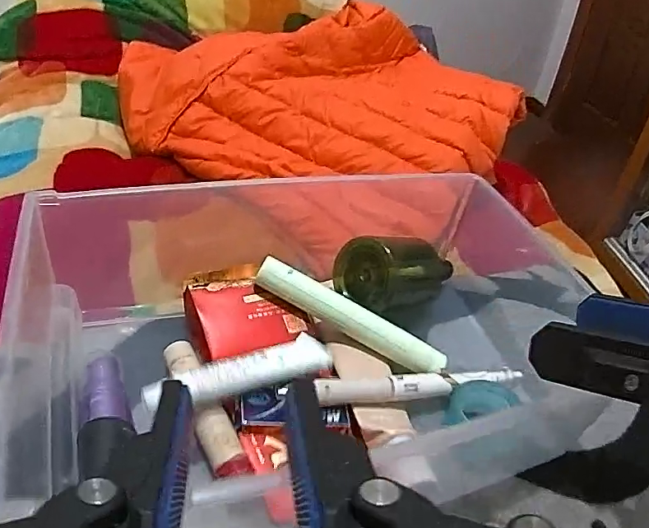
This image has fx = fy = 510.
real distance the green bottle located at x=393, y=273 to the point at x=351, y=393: 66 mm
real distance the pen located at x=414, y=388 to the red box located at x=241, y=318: 88 mm
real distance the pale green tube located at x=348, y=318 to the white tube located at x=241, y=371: 62 mm
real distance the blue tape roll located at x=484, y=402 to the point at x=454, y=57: 2092 mm
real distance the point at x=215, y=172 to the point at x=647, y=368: 416 mm
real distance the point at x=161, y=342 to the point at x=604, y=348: 204 mm
